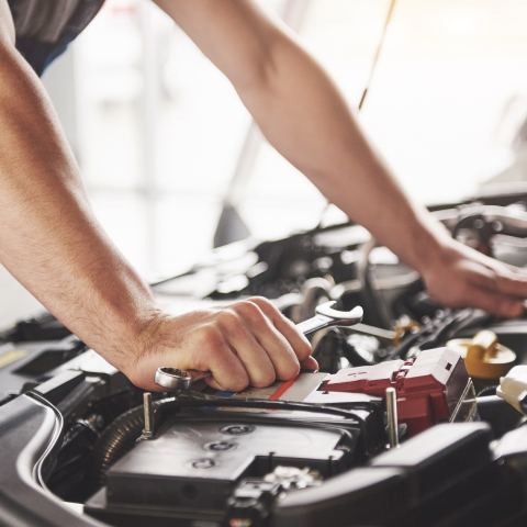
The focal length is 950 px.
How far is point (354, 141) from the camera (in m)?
1.20
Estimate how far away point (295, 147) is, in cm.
123.3
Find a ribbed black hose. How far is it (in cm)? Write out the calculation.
Position in the image: (118, 440)
Endpoints: (91, 475), (170, 397)
Size in the image = sqrt((170 - 91)**2 + (475 - 397)**2) = 111 px
Physical size ~ 9.7 cm
Distance = focal length * physical size / size in the image = 950 * 9.7 / 111 = 83.0 cm
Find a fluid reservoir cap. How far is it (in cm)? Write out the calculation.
Position in the image: (484, 355)
Endpoints: (449, 340), (511, 367)
Size in the image = sqrt((511 - 449)**2 + (367 - 340)**2) = 68 px
Physical size ~ 7.1 cm
Distance = focal length * physical size / size in the image = 950 * 7.1 / 68 = 99.2 cm
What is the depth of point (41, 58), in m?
1.19
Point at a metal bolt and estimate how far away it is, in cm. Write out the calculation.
Position in the image: (392, 416)
Endpoints: (391, 388), (393, 447)
Size in the image = sqrt((393 - 391)**2 + (447 - 388)**2) = 59 px
Physical size ~ 4.5 cm
Distance = focal length * physical size / size in the image = 950 * 4.5 / 59 = 72.5 cm
